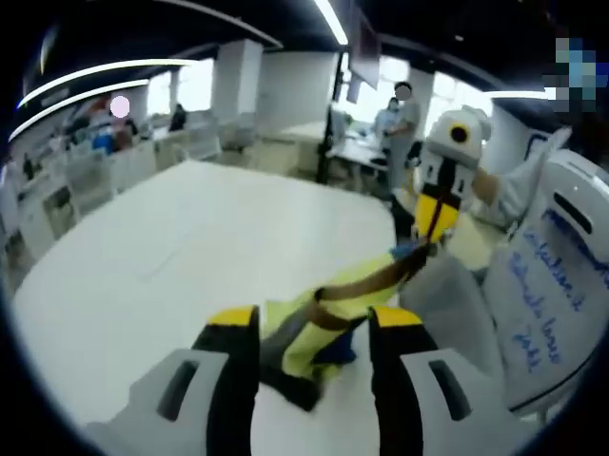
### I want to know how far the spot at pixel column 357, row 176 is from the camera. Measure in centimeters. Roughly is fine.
approximately 225cm

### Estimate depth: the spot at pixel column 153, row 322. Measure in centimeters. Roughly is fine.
approximately 27cm

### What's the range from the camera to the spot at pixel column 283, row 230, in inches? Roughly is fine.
approximately 24in

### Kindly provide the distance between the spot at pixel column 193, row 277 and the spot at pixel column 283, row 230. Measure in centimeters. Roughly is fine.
approximately 29cm

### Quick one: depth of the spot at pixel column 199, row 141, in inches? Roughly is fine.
approximately 80in

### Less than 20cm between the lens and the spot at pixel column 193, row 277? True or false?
false

